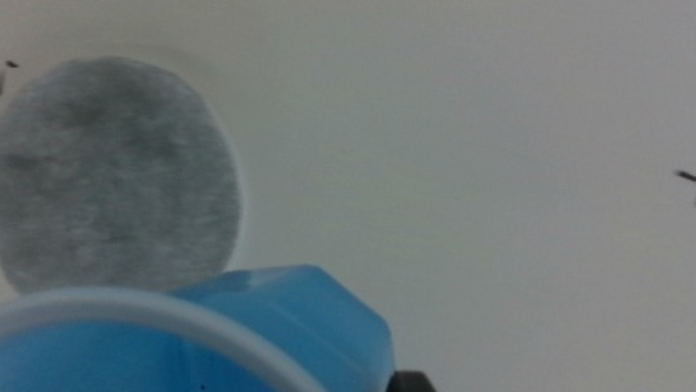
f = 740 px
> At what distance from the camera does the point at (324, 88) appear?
about 233mm
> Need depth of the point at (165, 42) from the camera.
about 240mm
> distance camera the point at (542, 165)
about 224mm
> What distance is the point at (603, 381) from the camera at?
about 216mm
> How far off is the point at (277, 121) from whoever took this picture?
about 234mm
